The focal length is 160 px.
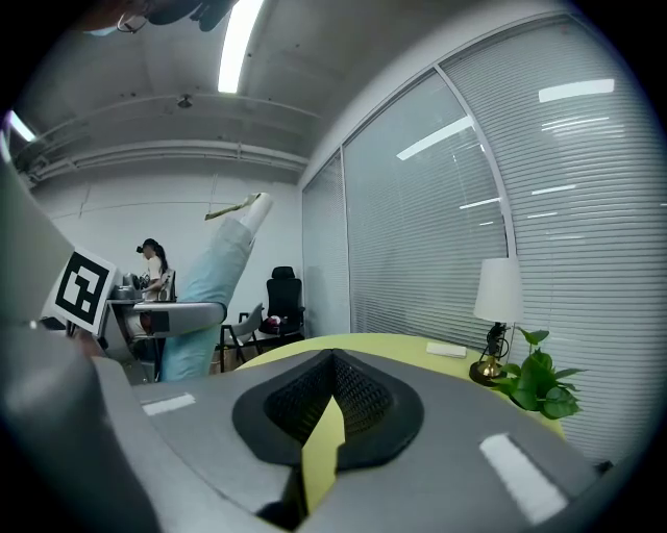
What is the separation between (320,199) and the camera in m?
1.794

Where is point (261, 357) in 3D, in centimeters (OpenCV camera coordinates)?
(-30.9, 38.1, 57.9)

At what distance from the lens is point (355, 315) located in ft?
4.161

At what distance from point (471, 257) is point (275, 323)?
201.5 centimetres

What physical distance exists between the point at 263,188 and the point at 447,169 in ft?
8.018

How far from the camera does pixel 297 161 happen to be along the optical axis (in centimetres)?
206.2

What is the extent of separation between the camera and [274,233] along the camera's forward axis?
2.265 m

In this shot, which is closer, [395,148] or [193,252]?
[395,148]

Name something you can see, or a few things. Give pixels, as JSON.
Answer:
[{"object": "person", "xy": [154, 265]}]

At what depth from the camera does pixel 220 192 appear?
1.906 metres

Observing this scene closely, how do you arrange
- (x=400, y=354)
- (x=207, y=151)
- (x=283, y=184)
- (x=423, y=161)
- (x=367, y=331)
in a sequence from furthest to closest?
(x=283, y=184) → (x=207, y=151) → (x=367, y=331) → (x=423, y=161) → (x=400, y=354)

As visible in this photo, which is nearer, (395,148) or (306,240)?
(395,148)

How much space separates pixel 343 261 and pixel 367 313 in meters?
0.507

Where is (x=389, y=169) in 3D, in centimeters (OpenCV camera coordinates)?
(37.4, -67.1, 93.8)

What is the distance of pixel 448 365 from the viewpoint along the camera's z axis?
437mm

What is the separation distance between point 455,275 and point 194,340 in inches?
34.71

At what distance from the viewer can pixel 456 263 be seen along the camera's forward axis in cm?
62.9

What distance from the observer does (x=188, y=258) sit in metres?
1.690
